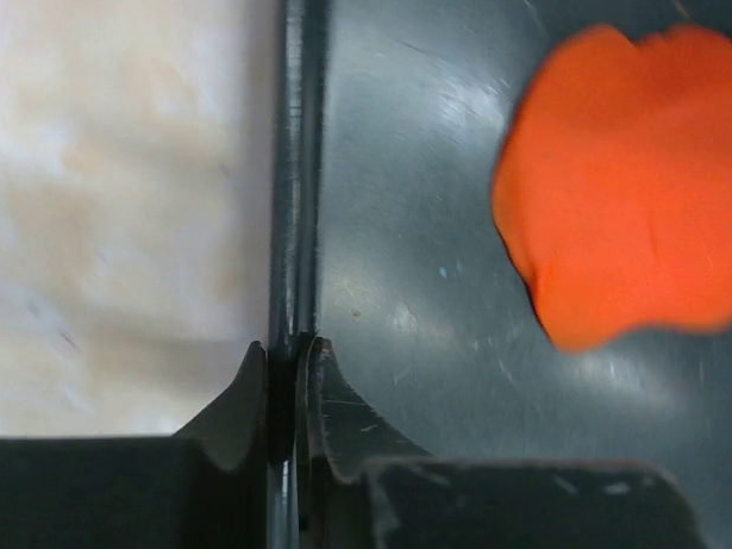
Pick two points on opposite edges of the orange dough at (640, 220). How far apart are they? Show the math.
Physical size ≈ 8.5 cm
Endpoints: (640, 41), (640, 325)
Size in pixels = 325 - 41 = 284 px
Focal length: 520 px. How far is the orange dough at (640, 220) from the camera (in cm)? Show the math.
Depth = focal length * physical size / size in pixels = 520 * 8.5 / 284 = 15.6 cm
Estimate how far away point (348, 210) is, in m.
0.147
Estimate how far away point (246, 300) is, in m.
0.149
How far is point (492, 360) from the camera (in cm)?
16.3
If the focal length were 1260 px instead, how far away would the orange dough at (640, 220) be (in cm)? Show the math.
Depth = focal length * physical size / size in pixels = 1260 * 8.5 / 284 = 37.7 cm
